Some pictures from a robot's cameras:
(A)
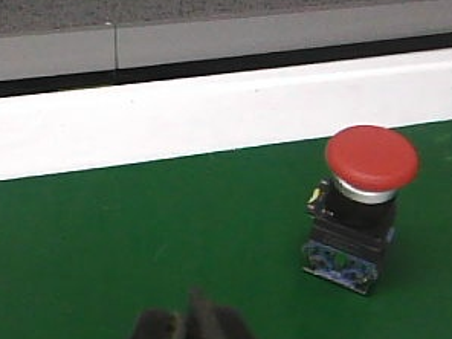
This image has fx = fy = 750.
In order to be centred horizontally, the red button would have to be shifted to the left.
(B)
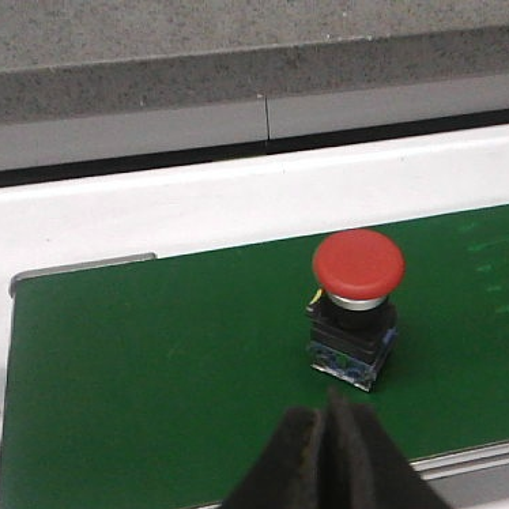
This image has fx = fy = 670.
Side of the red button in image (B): right.
